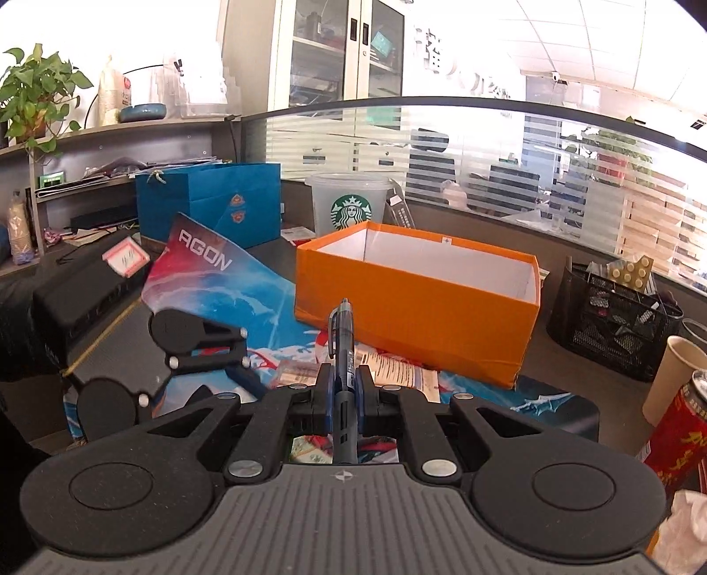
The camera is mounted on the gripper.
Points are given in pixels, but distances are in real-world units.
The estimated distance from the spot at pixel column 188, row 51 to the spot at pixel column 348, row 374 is 1287 millimeters.
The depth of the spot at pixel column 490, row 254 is 457 millimeters.
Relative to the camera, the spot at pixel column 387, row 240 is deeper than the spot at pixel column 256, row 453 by 466 millimeters.
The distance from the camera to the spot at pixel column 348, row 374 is 123 millimeters.
